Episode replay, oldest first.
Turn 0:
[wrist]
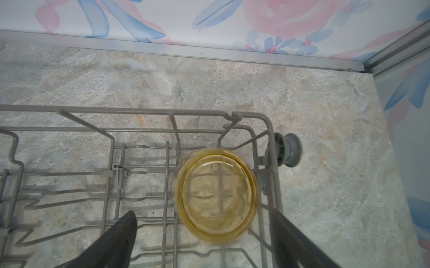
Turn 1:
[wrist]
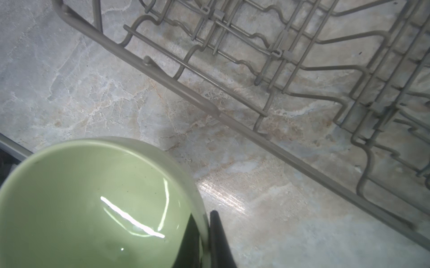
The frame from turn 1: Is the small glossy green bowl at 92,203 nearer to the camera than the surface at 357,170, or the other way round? small glossy green bowl at 92,203
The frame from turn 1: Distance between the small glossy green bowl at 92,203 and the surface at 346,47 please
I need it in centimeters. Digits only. 27.6
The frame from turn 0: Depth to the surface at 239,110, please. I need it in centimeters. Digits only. 23.5
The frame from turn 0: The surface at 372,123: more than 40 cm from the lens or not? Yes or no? No
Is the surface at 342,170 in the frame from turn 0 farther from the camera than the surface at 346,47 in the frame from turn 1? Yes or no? Yes
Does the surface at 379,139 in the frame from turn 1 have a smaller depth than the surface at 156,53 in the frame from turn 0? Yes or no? Yes
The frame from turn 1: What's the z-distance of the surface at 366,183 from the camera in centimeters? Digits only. 17.0
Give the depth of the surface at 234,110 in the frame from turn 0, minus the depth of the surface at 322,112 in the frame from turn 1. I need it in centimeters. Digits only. 6.6
